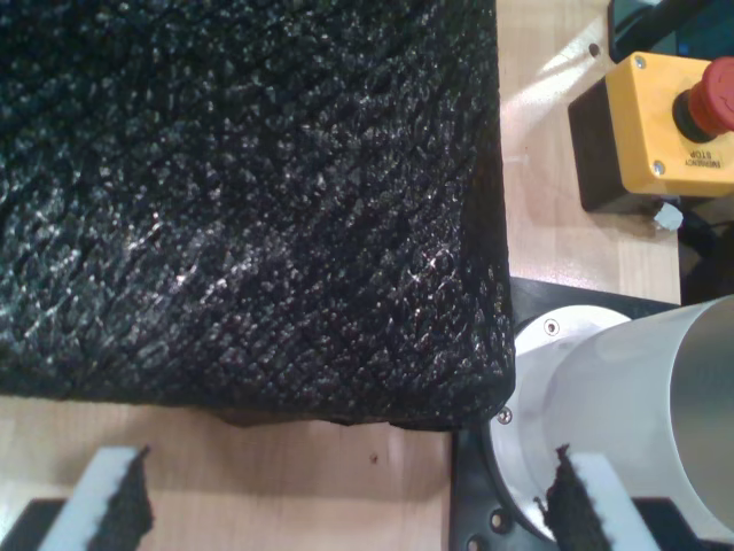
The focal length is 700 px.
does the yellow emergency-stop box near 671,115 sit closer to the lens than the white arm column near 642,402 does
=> No
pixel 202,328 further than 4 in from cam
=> Yes
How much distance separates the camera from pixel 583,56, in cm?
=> Approximately 41.7 cm.
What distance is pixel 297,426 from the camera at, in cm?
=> 31.9 cm from the camera.
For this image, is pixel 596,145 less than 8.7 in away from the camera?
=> No
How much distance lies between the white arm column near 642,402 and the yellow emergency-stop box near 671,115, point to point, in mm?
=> About 164 mm.
